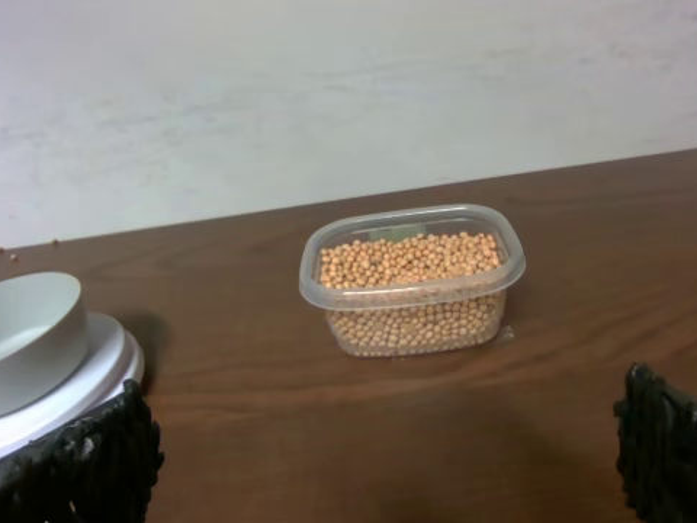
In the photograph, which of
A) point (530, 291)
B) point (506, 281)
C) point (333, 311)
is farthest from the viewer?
point (530, 291)

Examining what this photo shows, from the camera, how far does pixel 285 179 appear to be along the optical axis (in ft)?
2.006

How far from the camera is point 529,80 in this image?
55.1 centimetres

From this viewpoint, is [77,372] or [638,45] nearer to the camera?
[77,372]

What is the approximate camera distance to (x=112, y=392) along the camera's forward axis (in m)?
0.336

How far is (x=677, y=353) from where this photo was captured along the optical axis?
0.307 metres

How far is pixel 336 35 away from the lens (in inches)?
20.72

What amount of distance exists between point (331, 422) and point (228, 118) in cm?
40.1

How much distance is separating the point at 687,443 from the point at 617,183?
1.796 ft

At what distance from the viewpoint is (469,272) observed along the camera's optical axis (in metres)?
0.337

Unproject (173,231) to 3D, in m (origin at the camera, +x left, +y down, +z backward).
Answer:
(0.228, -0.039, -0.630)

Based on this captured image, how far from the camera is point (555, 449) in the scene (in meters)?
0.265

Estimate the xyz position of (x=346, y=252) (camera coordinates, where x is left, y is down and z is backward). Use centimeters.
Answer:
(0.1, -0.8, -38.5)

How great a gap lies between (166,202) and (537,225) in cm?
46.0

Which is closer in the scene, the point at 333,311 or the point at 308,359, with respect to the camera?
the point at 333,311

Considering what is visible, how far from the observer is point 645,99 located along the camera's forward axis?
56.4cm

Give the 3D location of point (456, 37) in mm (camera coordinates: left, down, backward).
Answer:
(-123, -256, -527)

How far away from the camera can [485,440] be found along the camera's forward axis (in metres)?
0.279

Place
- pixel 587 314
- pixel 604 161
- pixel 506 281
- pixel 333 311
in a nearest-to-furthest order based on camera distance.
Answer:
1. pixel 506 281
2. pixel 333 311
3. pixel 587 314
4. pixel 604 161

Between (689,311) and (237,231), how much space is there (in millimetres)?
478

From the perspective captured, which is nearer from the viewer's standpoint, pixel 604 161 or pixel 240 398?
pixel 240 398

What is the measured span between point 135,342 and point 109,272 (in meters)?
0.203

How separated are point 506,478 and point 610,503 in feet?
0.173
